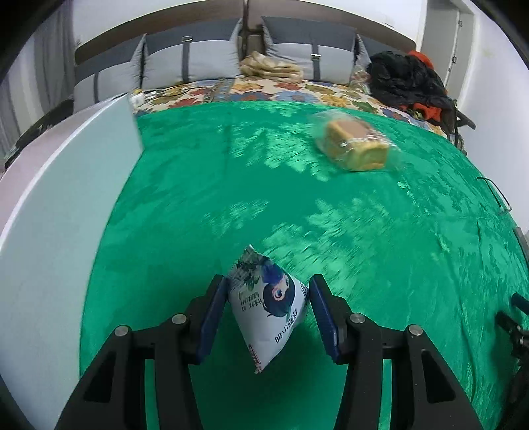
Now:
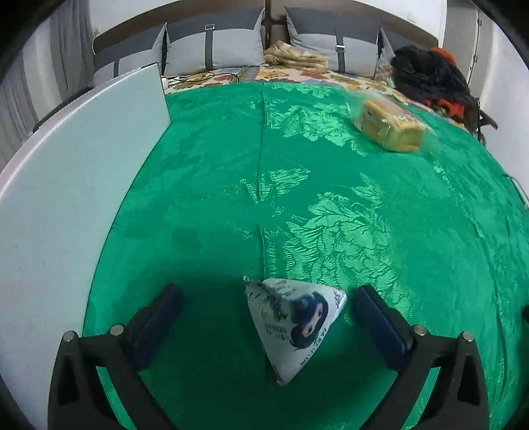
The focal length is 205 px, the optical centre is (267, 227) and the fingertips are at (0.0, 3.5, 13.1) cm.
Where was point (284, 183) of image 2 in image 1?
[243, 216]
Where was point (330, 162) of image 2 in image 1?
[289, 190]
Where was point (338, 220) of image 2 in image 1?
[289, 251]
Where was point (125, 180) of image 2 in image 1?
[103, 215]
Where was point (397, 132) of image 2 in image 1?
[358, 153]
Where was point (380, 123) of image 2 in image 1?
[339, 148]
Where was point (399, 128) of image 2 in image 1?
[360, 150]
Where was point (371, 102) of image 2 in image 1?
[334, 124]
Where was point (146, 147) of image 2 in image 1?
[120, 179]
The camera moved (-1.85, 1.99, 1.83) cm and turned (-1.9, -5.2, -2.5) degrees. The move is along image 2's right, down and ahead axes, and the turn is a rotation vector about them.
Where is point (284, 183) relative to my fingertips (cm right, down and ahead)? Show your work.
Same point in image 1: (243, 216)
Lens distortion: small
Corrected for the turn = (243, 216) rotated by (1.9, 5.2, 2.5) degrees = (262, 209)
Shift in y = 209 − 183 = 26 px
Pixels from centre = 209 − 227 = -18 px
Depth = (focal length × move down − pixels from centre × move ahead) ÷ shift = (205 × 1.99 − (-18) × 1.83) ÷ 26 = (407.95 − (-32.94)) ÷ 26 = 440.89 ÷ 26 = 17.0 cm
Right of the camera = (x − centre x) × depth ÷ focal length = (284 − 267) × 17.0 ÷ 205 = 1.4 cm
Down from the camera = (y − centre y) × depth ÷ focal length = (183 − 227) × 17.0 ÷ 205 = -3.6 cm
From the fingertips = (right, down, depth) − fingertips = (1.4, -3.6, 17.0) − (0.0, 3.5, 13.1) = (1.4, -7.1, 3.9) cm
Would closing now pinch that exact spot? no
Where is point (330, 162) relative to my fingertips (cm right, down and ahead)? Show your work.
Same point in image 1: (289, 190)
Lens distortion: too large to triangulate
Depth ≈ 18.3 cm
Right of the camera ≈ 6.1 cm
Down from the camera ≈ -6.2 cm
From the fingertips = (right, down, depth) − fingertips = (6.1, -6.2, 18.3) − (0.0, 3.5, 13.1) = (6.1, -9.7, 5.2) cm
Would closing now pinch that exact spot? no
